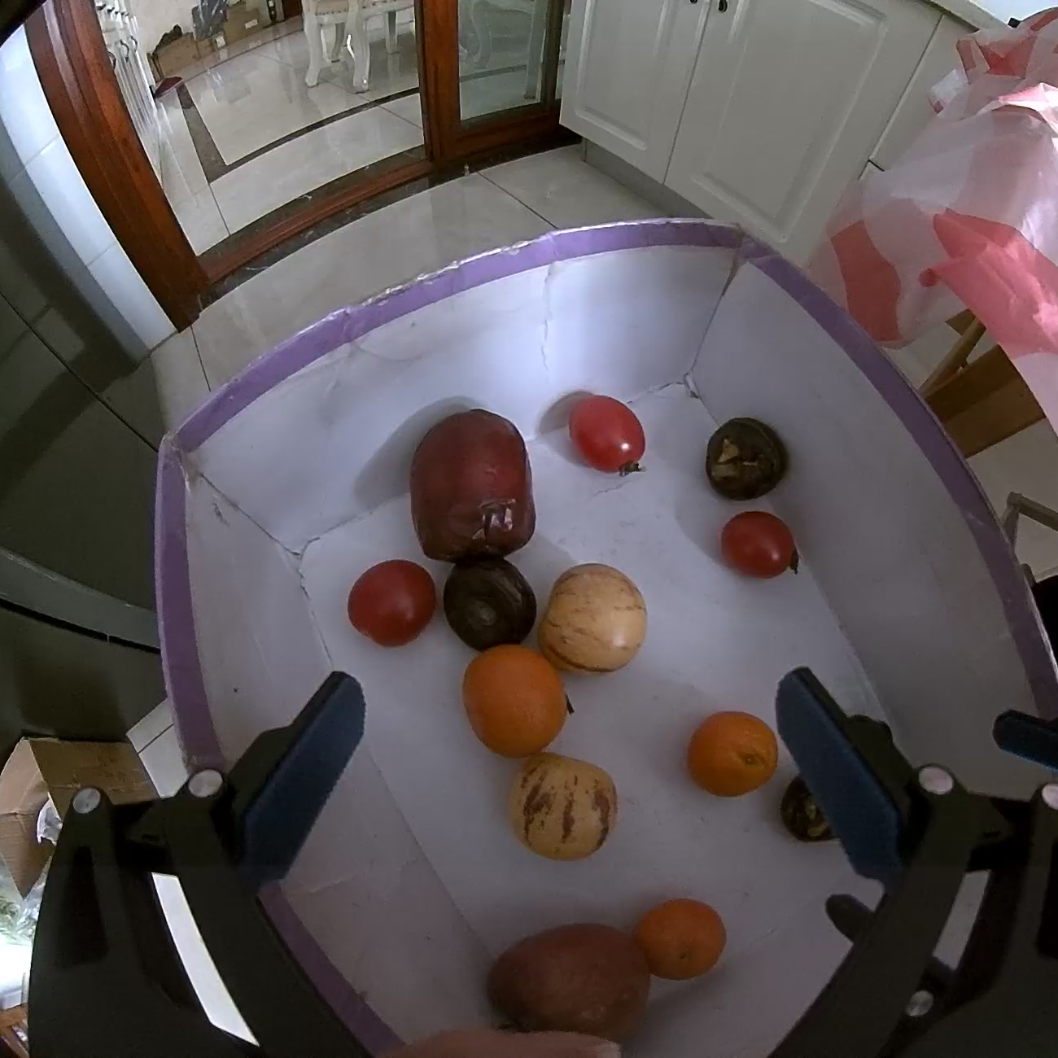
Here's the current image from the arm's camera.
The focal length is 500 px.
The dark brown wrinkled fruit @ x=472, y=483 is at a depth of 18.2 cm.
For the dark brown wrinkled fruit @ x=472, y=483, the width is 4.7 cm.
